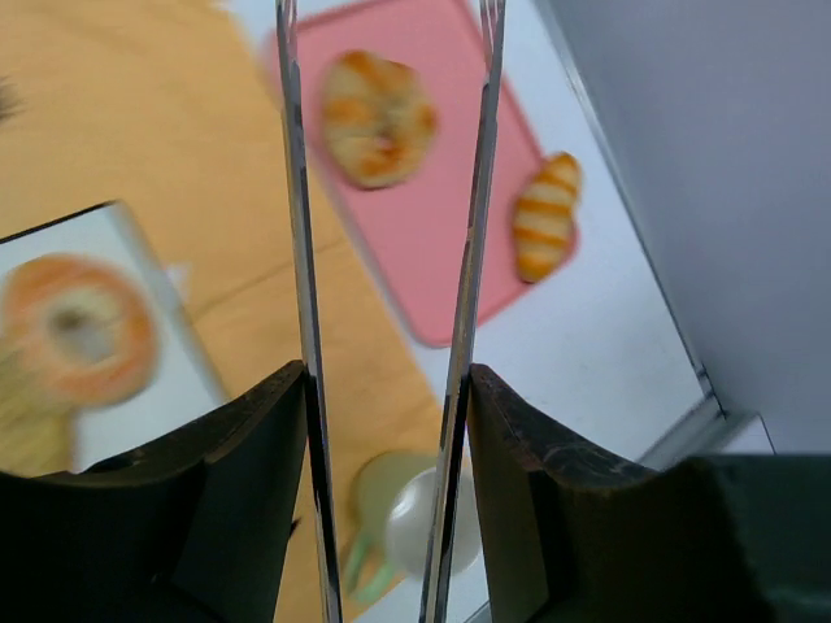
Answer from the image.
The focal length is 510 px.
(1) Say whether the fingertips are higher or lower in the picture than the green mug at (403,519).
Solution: Higher
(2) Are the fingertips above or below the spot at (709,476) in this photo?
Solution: Above
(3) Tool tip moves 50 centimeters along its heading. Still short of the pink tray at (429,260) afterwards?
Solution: No
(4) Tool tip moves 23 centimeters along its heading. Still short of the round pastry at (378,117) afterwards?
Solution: Yes
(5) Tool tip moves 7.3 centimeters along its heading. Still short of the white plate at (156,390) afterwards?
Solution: Yes
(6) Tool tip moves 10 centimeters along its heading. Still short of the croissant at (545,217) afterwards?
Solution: Yes
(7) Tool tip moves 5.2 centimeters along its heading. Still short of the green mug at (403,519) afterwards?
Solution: No
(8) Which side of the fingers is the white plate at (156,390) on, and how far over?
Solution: 0.175 meters to the left
